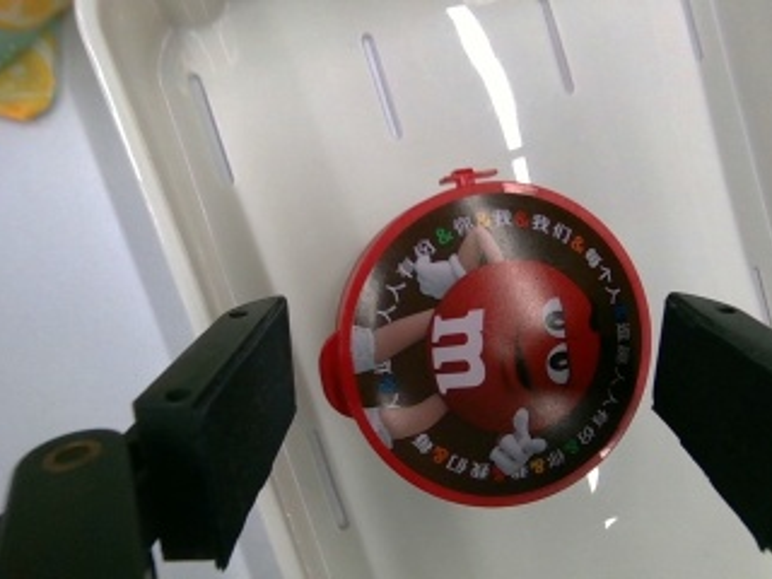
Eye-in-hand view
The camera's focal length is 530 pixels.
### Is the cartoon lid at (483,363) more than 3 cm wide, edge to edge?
yes

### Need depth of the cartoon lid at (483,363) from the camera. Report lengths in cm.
about 10.0 cm

